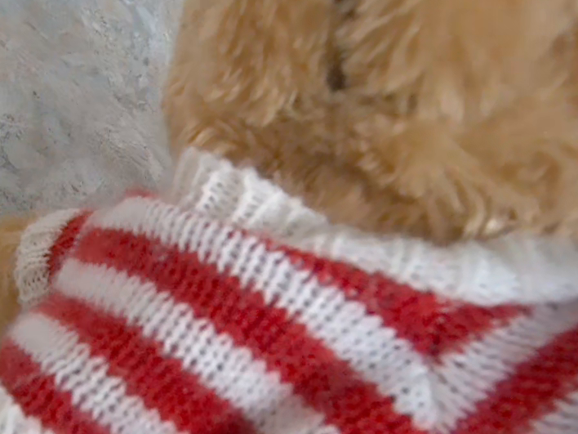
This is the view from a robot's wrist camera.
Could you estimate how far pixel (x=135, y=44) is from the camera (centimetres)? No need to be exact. 27
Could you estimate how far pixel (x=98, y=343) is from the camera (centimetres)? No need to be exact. 8
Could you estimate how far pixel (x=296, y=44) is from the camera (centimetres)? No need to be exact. 10
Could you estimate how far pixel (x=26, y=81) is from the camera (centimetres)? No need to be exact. 21
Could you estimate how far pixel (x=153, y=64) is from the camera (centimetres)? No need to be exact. 28
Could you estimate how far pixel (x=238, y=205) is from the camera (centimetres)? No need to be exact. 10
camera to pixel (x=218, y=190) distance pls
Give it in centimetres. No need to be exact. 10
